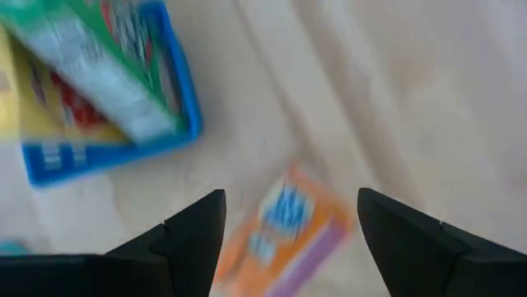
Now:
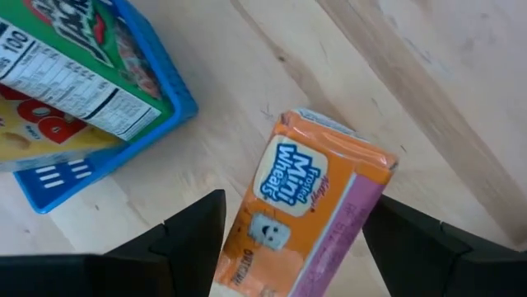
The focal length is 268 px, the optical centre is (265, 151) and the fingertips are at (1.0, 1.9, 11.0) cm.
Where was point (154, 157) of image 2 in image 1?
[153, 163]
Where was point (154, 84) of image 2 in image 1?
[177, 103]
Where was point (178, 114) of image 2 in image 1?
[193, 131]
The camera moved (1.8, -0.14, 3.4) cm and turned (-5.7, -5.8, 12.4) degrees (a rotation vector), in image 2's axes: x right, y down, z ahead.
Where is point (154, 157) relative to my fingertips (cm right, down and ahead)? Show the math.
Match in image 1: (153, 163)
Lens distortion: small
Without the rotation = (153, 163) rotated by (5.7, 5.8, -12.4) degrees = (186, 157)
Disparity in x = 186 - 154 = 32 px
Pixels from centre = 186 - 265 = -79 px
Depth = (focal length · move right - pixels from centre · move ahead) / disparity = (268 · 1.8 - (-79) · 3.4) / 32 = (482.4 - (-268.6)) / 32 = 751 / 32 = 23.5 cm
Right of the camera = (x - centre x) · depth / focal length = (154 - 265) · 23.5 / 268 = -9.7 cm
Down from the camera = (y - centre y) · depth / focal length = (157 - 151) · 23.5 / 268 = 0.5 cm
Offset = (right, down, depth) - fingertips = (-9.7, 0.5, 23.5) - (1.0, 1.9, 11.0) = (-10.7, -1.4, 12.5) cm
Between the fingers? no
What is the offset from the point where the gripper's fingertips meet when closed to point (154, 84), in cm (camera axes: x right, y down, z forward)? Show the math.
Match in image 1: (177, 103)
Lens distortion: small
Without the rotation = (177, 103) rotated by (5.7, 5.8, -12.4) degrees = (194, 94)
Disparity in x = 194 - 154 = 40 px
Pixels from centre = 194 - 265 = -71 px
Depth = (focal length · move right - pixels from centre · move ahead) / disparity = (268 · 1.8 - (-71) · 3.4) / 40 = (482.4 - (-241.4)) / 40 = 723.8 / 40 = 18.1 cm
Right of the camera = (x - centre x) · depth / focal length = (154 - 265) · 18.1 / 268 = -7.5 cm
Down from the camera = (y - centre y) · depth / focal length = (84 - 151) · 18.1 / 268 = -4.5 cm
Offset = (right, down, depth) - fingertips = (-7.5, -4.5, 18.1) - (1.0, 1.9, 11.0) = (-8.5, -6.4, 7.1) cm
Between the fingers? no
